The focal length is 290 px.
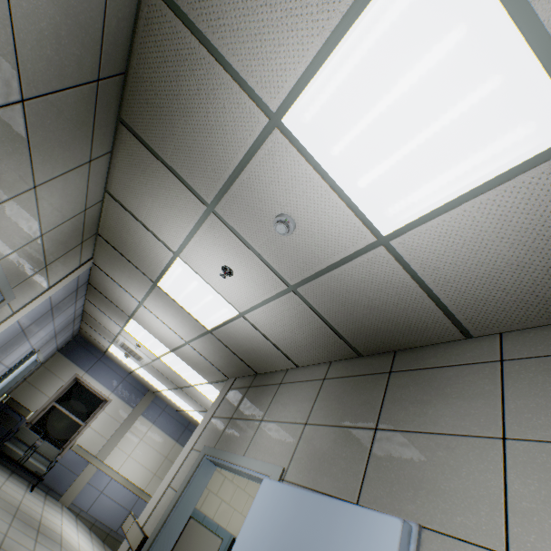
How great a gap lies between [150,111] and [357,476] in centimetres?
293

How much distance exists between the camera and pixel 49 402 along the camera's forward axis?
323 inches

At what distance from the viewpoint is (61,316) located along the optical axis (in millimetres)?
5769

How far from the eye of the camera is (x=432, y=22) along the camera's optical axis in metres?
1.14

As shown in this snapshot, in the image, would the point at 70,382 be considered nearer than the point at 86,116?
No

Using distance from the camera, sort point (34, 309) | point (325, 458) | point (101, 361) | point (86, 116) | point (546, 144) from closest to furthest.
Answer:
point (546, 144) < point (86, 116) < point (325, 458) < point (34, 309) < point (101, 361)

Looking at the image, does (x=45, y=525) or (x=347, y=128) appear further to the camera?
(x=45, y=525)

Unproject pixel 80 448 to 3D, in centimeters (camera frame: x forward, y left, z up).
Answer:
(820, 549, -487)

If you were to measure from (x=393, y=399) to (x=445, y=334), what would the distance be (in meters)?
0.62

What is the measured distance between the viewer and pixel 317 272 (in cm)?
239

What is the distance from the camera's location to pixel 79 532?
6.87 m

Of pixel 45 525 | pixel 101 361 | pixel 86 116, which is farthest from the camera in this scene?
pixel 101 361

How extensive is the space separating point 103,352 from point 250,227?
29.7 ft

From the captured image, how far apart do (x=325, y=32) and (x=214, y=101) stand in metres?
0.77

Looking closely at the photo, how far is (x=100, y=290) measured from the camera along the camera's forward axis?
5.32 m

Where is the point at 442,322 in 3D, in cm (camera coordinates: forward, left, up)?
(211, -120, -34)

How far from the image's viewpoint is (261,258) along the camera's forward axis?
2.60m

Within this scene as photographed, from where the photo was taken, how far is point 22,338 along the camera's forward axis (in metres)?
4.85

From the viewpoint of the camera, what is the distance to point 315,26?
1.32 metres

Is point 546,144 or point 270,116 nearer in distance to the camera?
point 546,144

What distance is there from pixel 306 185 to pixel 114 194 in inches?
86.6

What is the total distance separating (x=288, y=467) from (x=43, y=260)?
131 inches

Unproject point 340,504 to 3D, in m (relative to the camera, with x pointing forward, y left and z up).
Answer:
(1.71, -0.38, -1.33)
